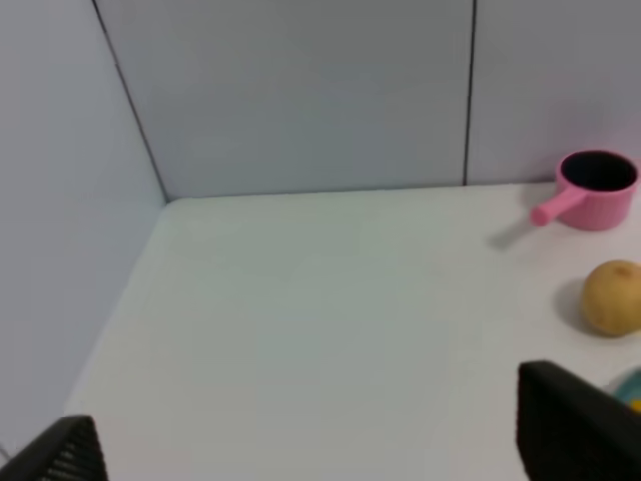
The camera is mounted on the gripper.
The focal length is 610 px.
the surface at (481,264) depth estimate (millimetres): 688
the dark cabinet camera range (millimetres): Not in frame
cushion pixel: Cushion not found
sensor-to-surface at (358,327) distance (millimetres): 630
